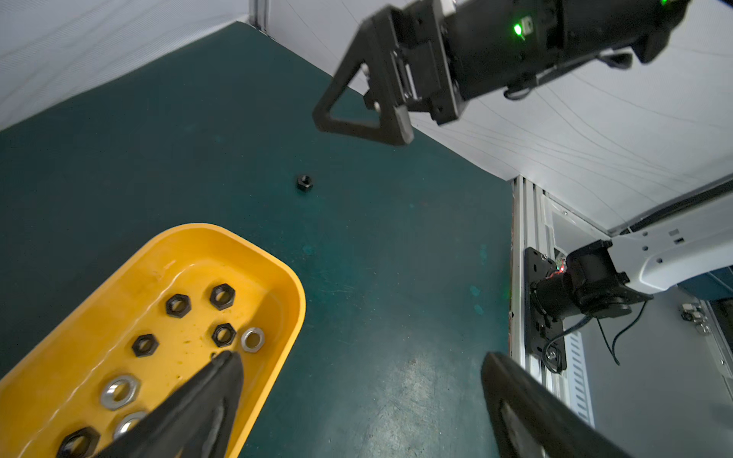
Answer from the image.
By my estimate, the nuts at <222, 296> are 295 millimetres from the camera.
By my estimate, the loose nut at <304, 183> is 406 millimetres from the camera.
The left/right displacement of the loose nut at <304, 183> relative to the tool tip is 92 millimetres left.
